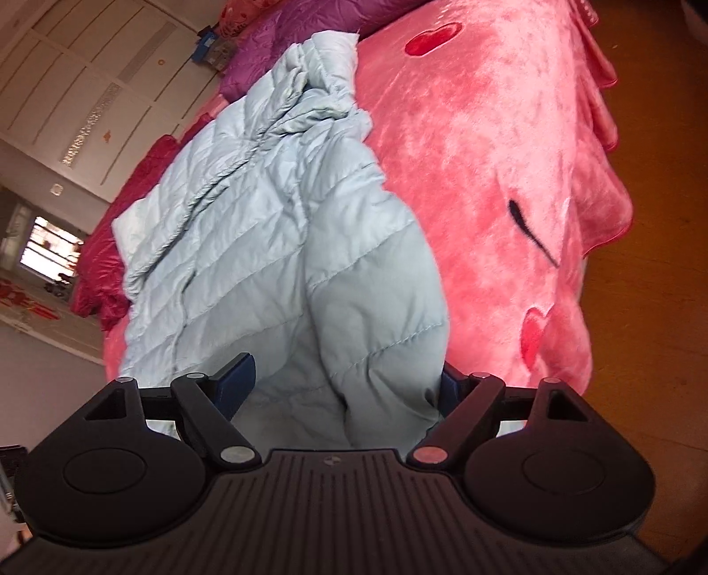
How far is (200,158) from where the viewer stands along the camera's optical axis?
0.356 metres

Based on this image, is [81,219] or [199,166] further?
[81,219]

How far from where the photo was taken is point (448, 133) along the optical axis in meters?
0.192

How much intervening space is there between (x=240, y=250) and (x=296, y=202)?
6.0cm

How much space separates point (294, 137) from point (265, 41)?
404mm

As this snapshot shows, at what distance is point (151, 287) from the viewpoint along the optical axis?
401mm

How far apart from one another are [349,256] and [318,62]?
0.251 metres

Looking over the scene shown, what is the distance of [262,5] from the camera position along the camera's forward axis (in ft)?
3.711

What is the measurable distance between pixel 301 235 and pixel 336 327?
8.3cm

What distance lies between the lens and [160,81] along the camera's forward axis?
6.556ft

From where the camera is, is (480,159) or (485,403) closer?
(485,403)

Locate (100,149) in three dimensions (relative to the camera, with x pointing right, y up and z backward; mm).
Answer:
(-1761, 980, -1828)

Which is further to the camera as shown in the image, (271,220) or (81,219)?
(81,219)

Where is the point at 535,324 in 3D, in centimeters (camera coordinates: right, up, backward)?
(11.4, -2.5, -16.4)

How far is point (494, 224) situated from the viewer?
0.563 feet

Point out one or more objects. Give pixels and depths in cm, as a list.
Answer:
- jacket [275, 247]: 22.3 cm
- wardrobe [89, 89]: 162.7 cm

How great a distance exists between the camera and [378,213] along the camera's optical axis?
0.525ft

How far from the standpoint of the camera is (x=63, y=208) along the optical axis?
197.6 centimetres
